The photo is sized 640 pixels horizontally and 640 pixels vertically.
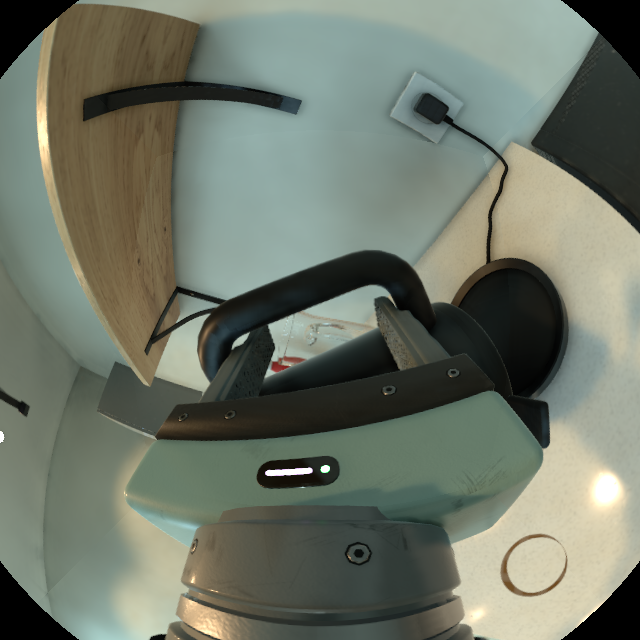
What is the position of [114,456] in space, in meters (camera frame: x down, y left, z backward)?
(1.040, 1.565, -1.150)

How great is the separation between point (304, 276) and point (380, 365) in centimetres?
7.1

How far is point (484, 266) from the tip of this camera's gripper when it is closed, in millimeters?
233

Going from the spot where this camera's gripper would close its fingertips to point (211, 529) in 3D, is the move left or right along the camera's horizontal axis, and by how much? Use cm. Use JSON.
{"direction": "left", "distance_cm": 2.2}

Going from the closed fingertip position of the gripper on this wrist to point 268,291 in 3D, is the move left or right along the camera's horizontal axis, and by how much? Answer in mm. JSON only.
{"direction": "left", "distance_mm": 31}

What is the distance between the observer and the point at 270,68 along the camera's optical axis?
0.19m

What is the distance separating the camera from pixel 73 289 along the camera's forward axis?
1.863 ft

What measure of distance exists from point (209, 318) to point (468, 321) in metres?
0.17

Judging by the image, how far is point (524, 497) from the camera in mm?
129

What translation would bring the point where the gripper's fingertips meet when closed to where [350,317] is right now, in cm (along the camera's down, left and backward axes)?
(-0.9, -7.6, -42.5)

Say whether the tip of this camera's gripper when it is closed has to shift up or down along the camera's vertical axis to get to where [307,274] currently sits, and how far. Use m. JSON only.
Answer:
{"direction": "up", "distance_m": 0.029}

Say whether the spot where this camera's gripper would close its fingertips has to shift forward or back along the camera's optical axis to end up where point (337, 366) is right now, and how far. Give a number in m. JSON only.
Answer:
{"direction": "back", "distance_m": 0.027}

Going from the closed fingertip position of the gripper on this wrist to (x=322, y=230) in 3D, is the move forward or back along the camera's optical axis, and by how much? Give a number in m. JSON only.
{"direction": "forward", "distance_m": 0.231}

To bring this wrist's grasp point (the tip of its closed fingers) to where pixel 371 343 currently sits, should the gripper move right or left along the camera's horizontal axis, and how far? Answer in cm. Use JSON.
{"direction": "right", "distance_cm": 3.4}

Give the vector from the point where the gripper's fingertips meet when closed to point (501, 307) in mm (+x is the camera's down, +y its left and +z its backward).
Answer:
(-18, -210, -41)

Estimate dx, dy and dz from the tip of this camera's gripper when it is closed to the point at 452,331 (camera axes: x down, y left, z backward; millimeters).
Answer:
(5, -86, 42)

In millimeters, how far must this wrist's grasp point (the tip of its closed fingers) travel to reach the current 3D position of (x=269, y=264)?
341

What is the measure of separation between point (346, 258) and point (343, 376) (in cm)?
7.2

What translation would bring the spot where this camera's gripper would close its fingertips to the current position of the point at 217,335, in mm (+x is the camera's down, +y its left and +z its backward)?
(6, 62, 52)

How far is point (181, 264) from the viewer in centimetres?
49.0
